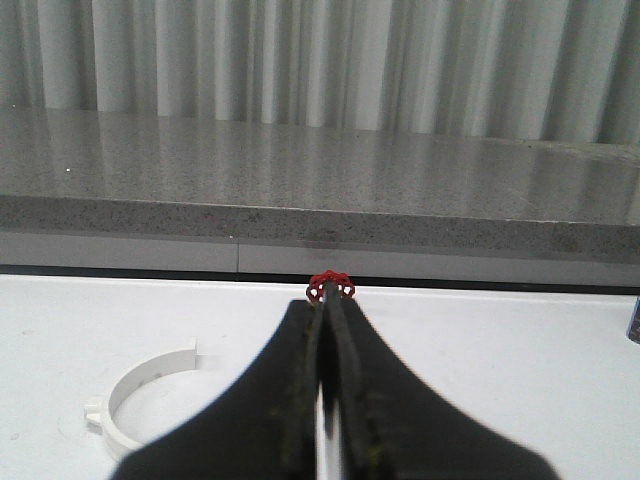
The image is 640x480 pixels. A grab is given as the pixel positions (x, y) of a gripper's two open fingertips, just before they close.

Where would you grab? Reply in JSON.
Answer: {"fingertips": [[90, 392], [142, 403]]}

